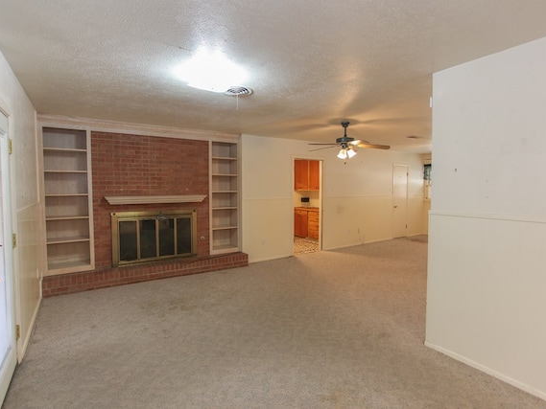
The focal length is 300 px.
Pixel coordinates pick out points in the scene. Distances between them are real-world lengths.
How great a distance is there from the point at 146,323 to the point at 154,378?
3.26ft

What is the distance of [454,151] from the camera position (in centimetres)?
236

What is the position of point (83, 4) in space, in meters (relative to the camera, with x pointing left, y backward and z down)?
(0.97, -1.56, -1.03)

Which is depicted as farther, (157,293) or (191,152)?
(191,152)

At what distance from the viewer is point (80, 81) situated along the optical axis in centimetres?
270

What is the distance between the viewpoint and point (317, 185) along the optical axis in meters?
7.64

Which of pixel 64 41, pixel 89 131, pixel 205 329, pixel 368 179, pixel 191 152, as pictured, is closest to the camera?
pixel 64 41

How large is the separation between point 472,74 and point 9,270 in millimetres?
3653

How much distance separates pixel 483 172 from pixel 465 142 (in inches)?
10.5

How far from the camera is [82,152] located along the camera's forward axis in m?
4.38

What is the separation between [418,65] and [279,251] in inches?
166

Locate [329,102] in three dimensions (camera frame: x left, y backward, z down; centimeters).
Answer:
(-61, -327, -110)

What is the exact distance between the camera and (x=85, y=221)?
4442 mm

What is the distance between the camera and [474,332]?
2.28 m

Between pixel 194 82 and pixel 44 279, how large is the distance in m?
3.27

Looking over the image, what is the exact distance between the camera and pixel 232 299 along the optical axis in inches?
145

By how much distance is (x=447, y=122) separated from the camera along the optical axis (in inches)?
94.3

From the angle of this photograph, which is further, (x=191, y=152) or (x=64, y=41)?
(x=191, y=152)

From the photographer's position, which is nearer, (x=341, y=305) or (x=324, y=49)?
(x=324, y=49)

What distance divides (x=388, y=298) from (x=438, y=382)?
1633 millimetres

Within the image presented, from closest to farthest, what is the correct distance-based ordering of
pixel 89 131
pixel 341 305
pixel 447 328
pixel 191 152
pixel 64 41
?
pixel 64 41 → pixel 447 328 → pixel 341 305 → pixel 89 131 → pixel 191 152

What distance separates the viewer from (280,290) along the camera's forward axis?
4.02 m

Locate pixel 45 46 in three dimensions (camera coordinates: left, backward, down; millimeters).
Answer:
(1521, -2034, -1059)
